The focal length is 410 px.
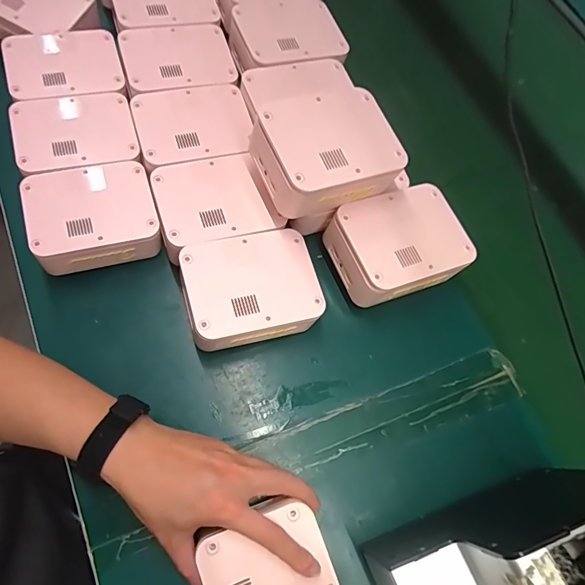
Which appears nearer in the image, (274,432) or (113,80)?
(274,432)

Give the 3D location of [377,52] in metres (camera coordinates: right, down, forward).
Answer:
(0.175, -0.519, 0.984)

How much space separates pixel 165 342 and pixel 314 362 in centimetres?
15.6

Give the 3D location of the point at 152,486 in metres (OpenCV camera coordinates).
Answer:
(-0.104, 0.144, 0.281)

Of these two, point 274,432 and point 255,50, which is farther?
point 255,50

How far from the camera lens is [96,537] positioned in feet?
1.086

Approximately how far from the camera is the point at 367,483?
38.8cm

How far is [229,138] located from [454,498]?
427mm

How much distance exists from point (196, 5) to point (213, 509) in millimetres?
563

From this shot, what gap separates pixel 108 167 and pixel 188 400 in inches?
10.28

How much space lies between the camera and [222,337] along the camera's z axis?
1.199 feet

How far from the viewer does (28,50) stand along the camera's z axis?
465 millimetres

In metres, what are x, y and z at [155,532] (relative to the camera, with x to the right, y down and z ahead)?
(-0.106, 0.185, 0.292)

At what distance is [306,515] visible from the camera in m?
0.318

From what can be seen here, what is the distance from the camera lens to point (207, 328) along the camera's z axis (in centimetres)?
36.3

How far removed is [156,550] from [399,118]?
1095mm

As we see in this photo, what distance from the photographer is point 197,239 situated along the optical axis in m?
0.400

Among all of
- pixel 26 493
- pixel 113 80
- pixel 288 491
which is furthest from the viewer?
pixel 113 80

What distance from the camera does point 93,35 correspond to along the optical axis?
50.2cm

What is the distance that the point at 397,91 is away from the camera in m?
1.080

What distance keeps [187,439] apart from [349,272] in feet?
0.742

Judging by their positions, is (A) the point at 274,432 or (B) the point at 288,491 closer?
(B) the point at 288,491

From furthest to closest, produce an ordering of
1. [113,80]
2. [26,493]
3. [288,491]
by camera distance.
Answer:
1. [113,80]
2. [26,493]
3. [288,491]
